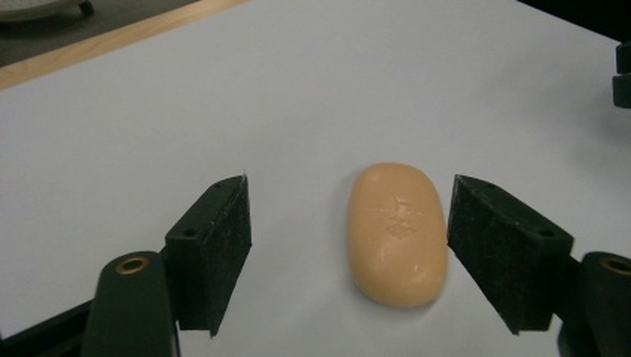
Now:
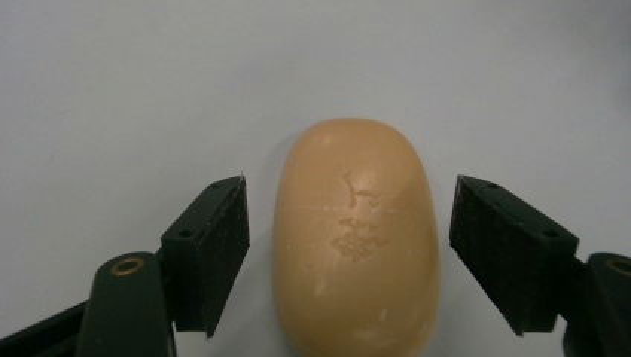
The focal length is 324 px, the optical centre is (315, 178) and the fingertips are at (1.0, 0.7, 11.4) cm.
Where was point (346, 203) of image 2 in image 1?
[393, 208]
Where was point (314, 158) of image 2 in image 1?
[372, 183]
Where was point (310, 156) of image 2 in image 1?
[369, 182]
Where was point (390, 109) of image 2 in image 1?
[417, 158]
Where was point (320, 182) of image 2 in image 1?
[376, 196]
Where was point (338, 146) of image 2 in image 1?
[387, 176]
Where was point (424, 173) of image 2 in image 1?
[438, 195]
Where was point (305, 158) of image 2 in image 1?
[366, 183]
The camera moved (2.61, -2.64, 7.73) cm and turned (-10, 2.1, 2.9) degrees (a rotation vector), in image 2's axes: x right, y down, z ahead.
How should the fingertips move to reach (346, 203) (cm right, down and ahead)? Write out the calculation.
In image 1: (393, 208)
Lens distortion: small
Corrected for the turn = (393, 208) rotated by (10, -2.1, -2.9) degrees = (381, 148)
Shift in y = 148 − 203 = -55 px
Pixels from centre = 148 − 178 = -30 px
Depth = (focal length × move down − pixels from centre × move ahead) ÷ shift = (324 × (-2.64) − (-30) × 7.73) ÷ (-55) = (-855.36 − (-231.9)) ÷ (-55) = -623.46 ÷ (-55) = 11.3 cm
Right of the camera = (x − centre x) × depth ÷ focal length = (346 − 315) × 11.3 ÷ 324 = 1.1 cm
Down from the camera = (y − centre y) × depth ÷ focal length = (203 − 178) × 11.3 ÷ 324 = 0.9 cm
From the fingertips = (right, down, depth) − fingertips = (1.1, 0.9, 11.3) − (1.0, 0.7, 11.4) = (0.1, 0.2, -0.1) cm
Is that point where the fingertips would close? yes
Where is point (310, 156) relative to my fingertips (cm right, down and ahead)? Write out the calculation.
In image 1: (369, 182)
Lens distortion: small
Corrected for the turn = (369, 182) rotated by (10, -2.1, -2.9) degrees = (356, 123)
Shift in x = 356 − 310 = 46 px
Pixels from centre = 356 − 315 = 41 px
Depth = (focal length × move right − pixels from centre × move ahead) ÷ shift = (324 × 2.61 − 41 × 7.73) ÷ 46 = (845.64 − 316.93) ÷ 46 = 528.71 ÷ 46 = 11.5 cm
Right of the camera = (x − centre x) × depth ÷ focal length = (310 − 315) × 11.5 ÷ 324 = -0.2 cm
Down from the camera = (y − centre y) × depth ÷ focal length = (156 − 178) × 11.5 ÷ 324 = -0.8 cm
From the fingertips = (right, down, depth) − fingertips = (-0.2, -0.8, 11.5) − (1.0, 0.7, 11.4) = (-1.2, -1.5, 0.1) cm
Is that point where the fingertips would close? maybe
